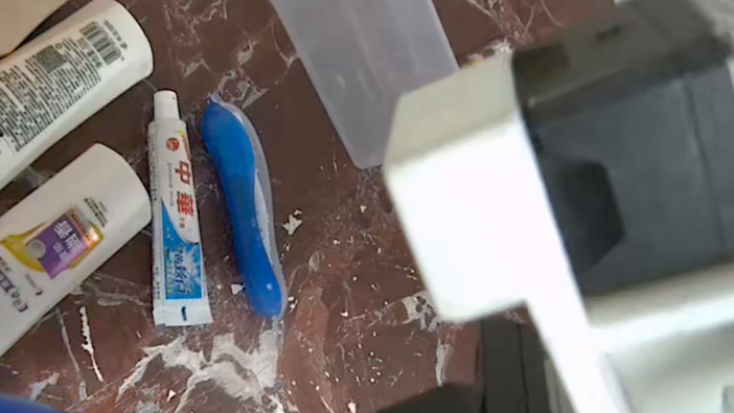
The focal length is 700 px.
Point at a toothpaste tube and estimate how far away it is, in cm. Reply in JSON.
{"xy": [177, 228], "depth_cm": 33.1}
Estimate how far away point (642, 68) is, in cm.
8.6
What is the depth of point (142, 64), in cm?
32.9
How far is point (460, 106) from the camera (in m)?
0.098
